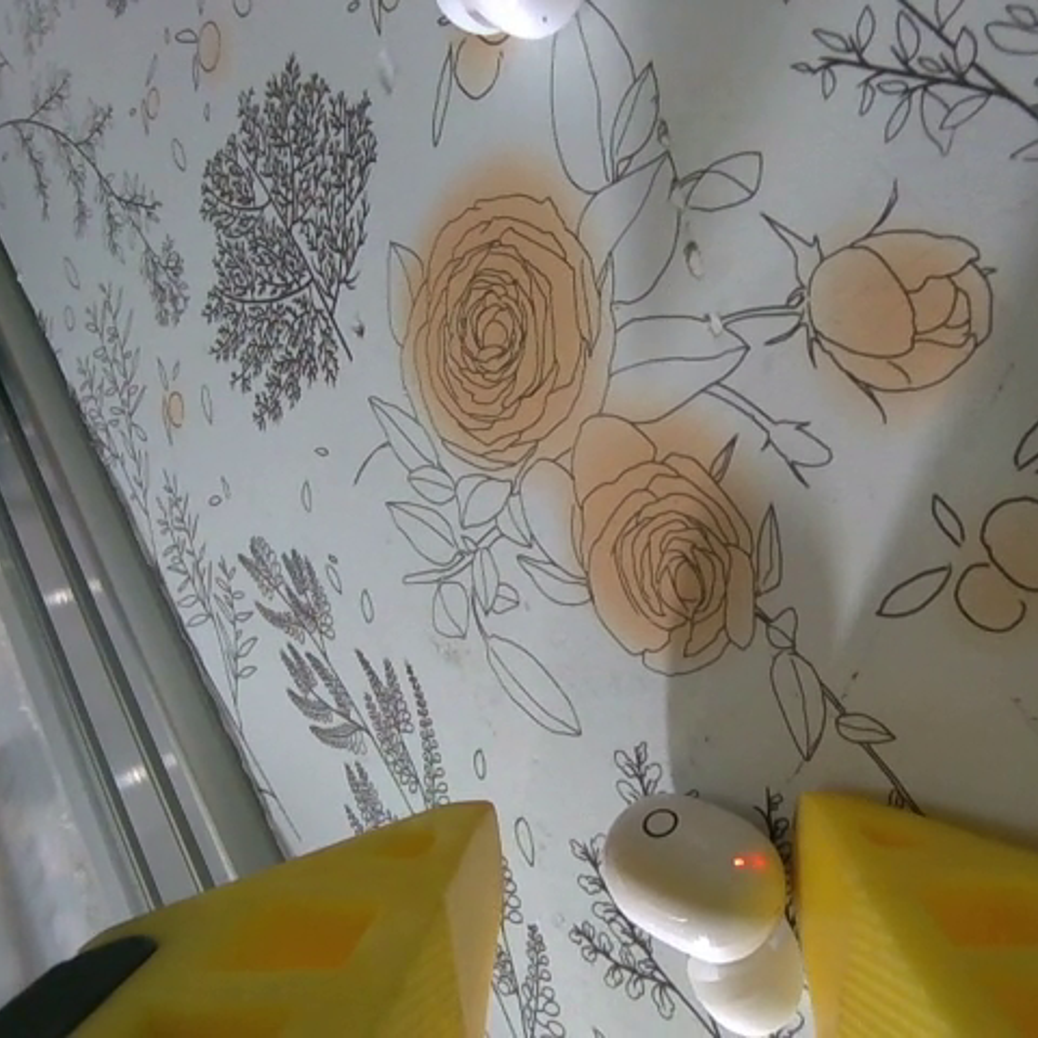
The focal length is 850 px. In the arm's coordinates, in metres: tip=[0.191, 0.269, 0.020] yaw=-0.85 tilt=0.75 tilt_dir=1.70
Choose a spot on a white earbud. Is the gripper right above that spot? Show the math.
White earbud: pixel (693, 885)
Spot straight below the gripper: (663, 831)
Offset right in the picture ≈ 0.004 m
Offset up in the picture ≈ -0.005 m
Picture right, in the arm's axes = (cos(yaw), sin(yaw)) = (cos(-0.85), sin(-0.85)) = (0.660, -0.751)
Picture up, in the arm's axes = (-sin(yaw), cos(yaw)) = (0.751, 0.660)
Move = offset right × picture right + offset up × picture up = 0.004 × (0.660, -0.751) + (-0.005) × (0.751, 0.660) = (-0.001, -0.006) m
New position = tip + move = (0.191, 0.269) + (-0.001, -0.006) = (0.190, 0.263) m
Length of the move = √((-0.001)² + (-0.006)²) = 0.006 m
Lined up (within 0.02 m)? 0.006 < 0.02, so yes
